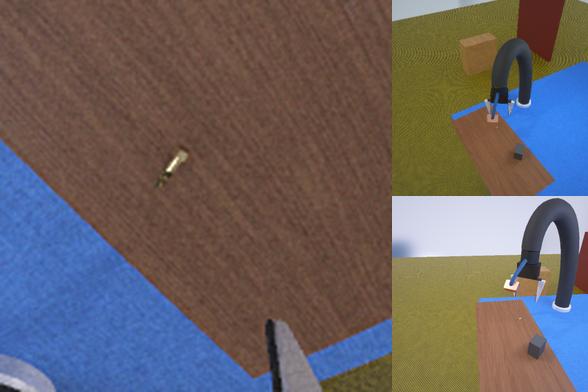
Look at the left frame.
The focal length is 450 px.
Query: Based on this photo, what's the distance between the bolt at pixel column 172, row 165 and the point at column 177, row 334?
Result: roughly 5.2 inches
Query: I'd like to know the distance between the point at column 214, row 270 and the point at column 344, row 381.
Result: roughly 61.8 inches
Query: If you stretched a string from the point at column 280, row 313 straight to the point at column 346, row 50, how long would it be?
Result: roughly 6.8 inches
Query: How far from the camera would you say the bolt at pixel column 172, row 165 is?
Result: roughly 8.8 inches
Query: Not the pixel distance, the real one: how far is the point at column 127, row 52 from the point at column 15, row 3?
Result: roughly 2.3 inches
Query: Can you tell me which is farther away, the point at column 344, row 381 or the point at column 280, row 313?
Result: the point at column 344, row 381
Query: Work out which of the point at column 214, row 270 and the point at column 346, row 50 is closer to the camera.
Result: the point at column 346, row 50
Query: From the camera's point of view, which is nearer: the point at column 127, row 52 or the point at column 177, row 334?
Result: the point at column 127, row 52
